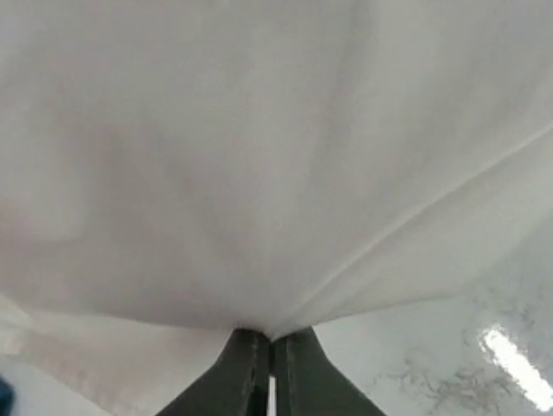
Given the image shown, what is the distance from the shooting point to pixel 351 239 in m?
0.20

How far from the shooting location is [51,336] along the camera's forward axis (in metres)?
0.23

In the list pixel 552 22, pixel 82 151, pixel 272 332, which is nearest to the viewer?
pixel 272 332

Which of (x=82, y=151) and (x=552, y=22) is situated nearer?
(x=552, y=22)

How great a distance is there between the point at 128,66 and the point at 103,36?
11 mm

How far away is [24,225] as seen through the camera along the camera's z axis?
21.2 cm

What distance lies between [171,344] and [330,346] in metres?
0.06

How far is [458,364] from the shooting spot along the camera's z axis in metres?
0.24

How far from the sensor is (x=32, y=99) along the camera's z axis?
0.20m

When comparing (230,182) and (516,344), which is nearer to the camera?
(230,182)

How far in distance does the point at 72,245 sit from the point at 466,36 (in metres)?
0.14

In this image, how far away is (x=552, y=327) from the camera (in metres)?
0.23

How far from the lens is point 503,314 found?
0.755ft

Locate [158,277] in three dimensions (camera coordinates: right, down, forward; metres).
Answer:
(-0.039, 0.023, 0.218)

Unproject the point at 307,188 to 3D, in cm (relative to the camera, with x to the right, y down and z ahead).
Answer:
(0.9, -0.6, 20.0)

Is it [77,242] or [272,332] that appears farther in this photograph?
[77,242]

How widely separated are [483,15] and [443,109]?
0.092ft

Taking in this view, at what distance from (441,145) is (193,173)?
0.07m

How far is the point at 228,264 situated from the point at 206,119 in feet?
0.15

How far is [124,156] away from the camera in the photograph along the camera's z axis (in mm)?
204

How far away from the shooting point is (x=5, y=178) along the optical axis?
207 millimetres

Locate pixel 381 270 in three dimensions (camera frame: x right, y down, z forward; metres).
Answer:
(0.033, 0.020, 0.206)

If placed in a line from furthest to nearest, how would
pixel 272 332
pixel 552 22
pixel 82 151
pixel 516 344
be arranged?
pixel 516 344, pixel 82 151, pixel 552 22, pixel 272 332
